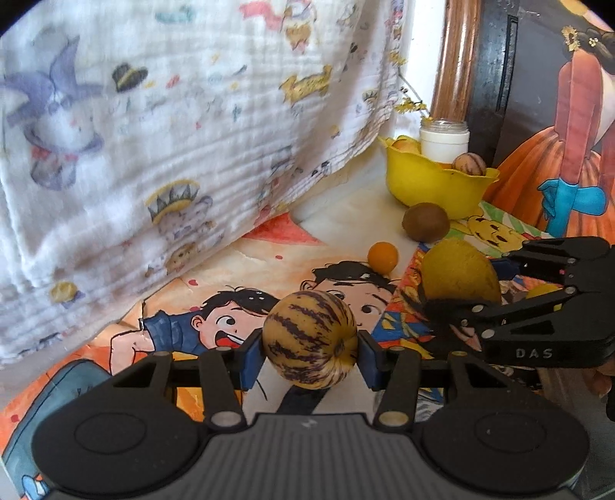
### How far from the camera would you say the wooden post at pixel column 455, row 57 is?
That's 39.9 cm.

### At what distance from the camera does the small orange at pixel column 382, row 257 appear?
Estimated at 27.9 cm.

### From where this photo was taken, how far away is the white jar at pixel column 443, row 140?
Its depth is about 35.8 cm.

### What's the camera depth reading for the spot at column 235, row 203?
Maybe 19.5 cm.

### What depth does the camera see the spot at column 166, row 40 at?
About 8.9 cm.

